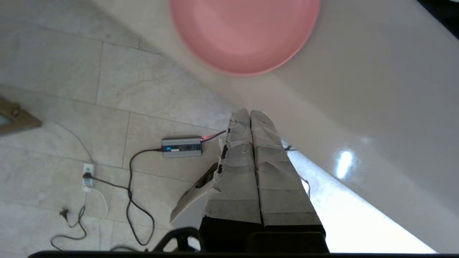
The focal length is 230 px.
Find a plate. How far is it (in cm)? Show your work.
Pixel: (244, 33)
Edges: (179, 37), (308, 37)
Size in pixels = 308 - 179 = 129 px
Real size ≈ 17.2 cm
Distance = focal length · real size / size in pixels = 230 · 17.2 / 129 = 30.7 cm
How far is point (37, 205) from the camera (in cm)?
133.7
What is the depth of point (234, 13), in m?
0.33
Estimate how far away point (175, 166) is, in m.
1.32
